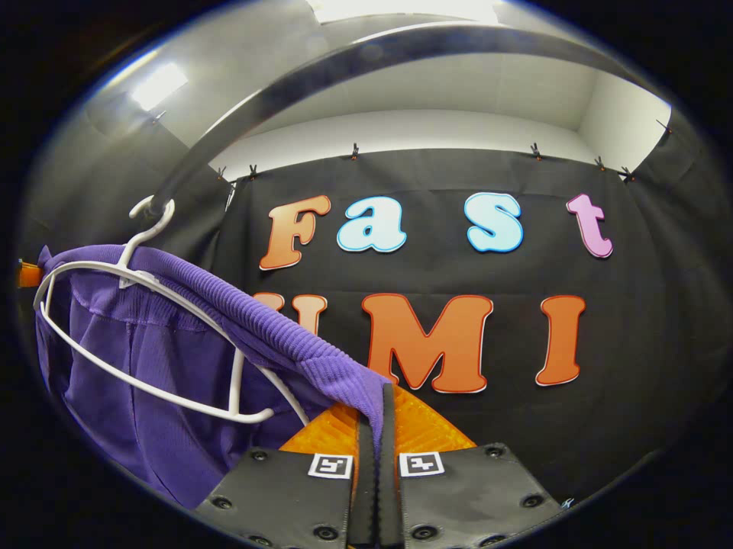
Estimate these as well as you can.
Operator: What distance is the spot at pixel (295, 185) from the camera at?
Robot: It's roughly 41.6 inches from the lens.
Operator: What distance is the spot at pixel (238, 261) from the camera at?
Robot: It's roughly 38.5 inches from the lens.
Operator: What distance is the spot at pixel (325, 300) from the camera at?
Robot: It's roughly 29.7 inches from the lens.
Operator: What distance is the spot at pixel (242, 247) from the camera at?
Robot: It's roughly 39.5 inches from the lens.
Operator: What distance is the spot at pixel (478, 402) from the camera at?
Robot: It's roughly 21.3 inches from the lens.
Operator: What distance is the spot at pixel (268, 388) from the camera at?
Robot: It's roughly 6.2 inches from the lens.
